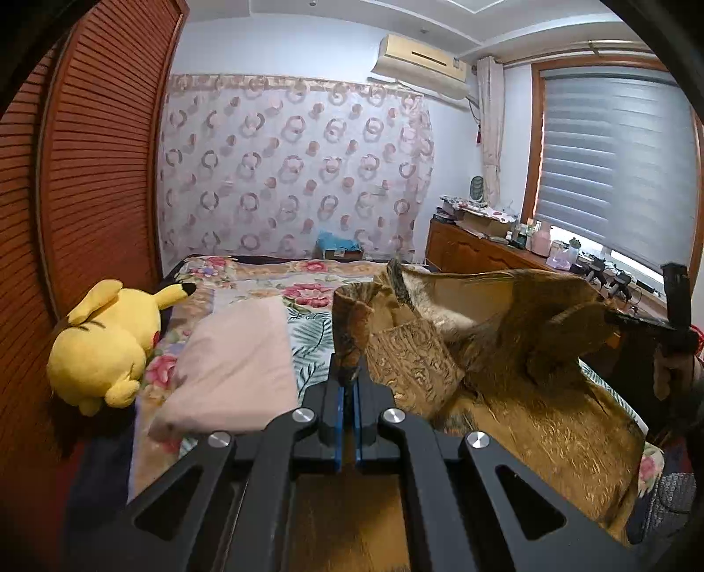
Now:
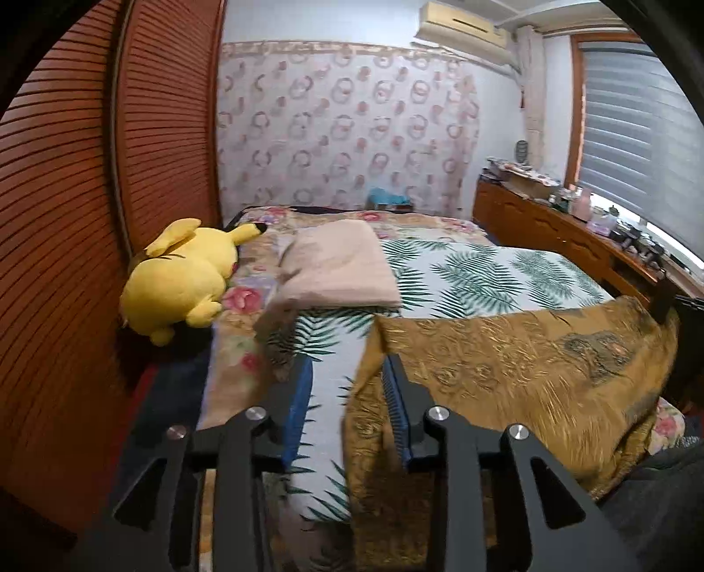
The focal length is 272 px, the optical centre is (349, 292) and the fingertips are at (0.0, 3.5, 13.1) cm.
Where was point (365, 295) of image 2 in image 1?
[249, 421]
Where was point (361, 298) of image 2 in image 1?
[245, 424]
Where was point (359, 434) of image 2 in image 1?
out of view
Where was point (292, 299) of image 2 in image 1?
[170, 423]
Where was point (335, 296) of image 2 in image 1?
[214, 423]
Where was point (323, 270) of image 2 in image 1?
[206, 386]
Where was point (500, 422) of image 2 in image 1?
out of view
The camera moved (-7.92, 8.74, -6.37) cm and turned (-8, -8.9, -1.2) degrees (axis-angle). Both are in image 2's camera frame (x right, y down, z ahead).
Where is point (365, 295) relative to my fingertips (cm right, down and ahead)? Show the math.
Same point in image 1: (249, 421)
Lens distortion: too large to triangulate
Depth ≈ 32.4 cm
Right of the camera = (x - centre x) * depth / focal length = (365 - 349) * 32.4 / 272 = 1.9 cm
Down from the camera = (y - centre y) * depth / focal length = (295 - 292) * 32.4 / 272 = 0.4 cm
From the fingertips = (right, down, depth) - fingertips = (1.9, 0.4, 32.4) - (0.0, 3.5, 13.1) = (1.9, -3.1, 19.3) cm
Would the fingertips close on that exact spot? no
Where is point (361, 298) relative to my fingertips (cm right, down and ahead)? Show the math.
Same point in image 1: (245, 424)
Lens distortion: too large to triangulate
Depth ≈ 32.2 cm
Right of the camera = (x - centre x) * depth / focal length = (361 - 349) * 32.2 / 272 = 1.4 cm
Down from the camera = (y - centre y) * depth / focal length = (298 - 292) * 32.2 / 272 = 0.7 cm
From the fingertips = (right, down, depth) - fingertips = (1.4, 0.7, 32.2) - (0.0, 3.5, 13.1) = (1.4, -2.8, 19.1) cm
Would the fingertips close on that exact spot? no
